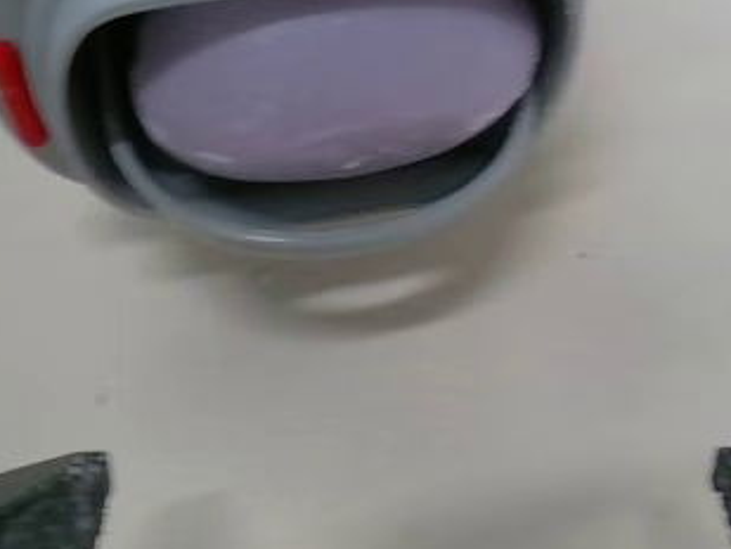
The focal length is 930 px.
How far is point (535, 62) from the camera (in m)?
0.107
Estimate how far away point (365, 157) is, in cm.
10.7
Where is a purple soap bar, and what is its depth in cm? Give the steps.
Position in the image: (330, 81)
Endpoints: (136, 107), (538, 57)
Size in pixels = sqrt((538 - 136)^2 + (107 - 57)^2) = 405 px
Real size ≈ 4.6 cm
Distance from the camera = focal length * real size / size in pixels = 930 * 4.6 / 405 = 10.6 cm
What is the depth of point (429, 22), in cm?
9.8
